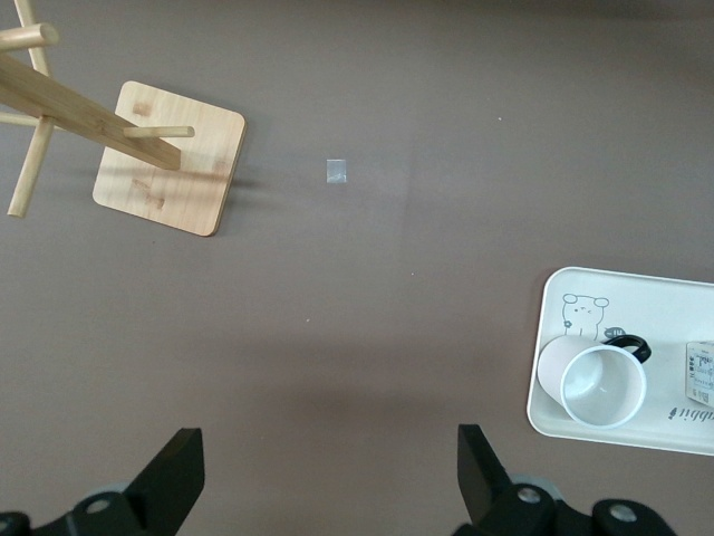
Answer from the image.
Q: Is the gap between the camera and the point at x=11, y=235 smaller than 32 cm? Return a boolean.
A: false
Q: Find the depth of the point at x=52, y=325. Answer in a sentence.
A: From where the picture was taken, the point at x=52, y=325 is about 55 cm away.
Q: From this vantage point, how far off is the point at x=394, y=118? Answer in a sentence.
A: The scene depth at the point at x=394, y=118 is 54 cm.
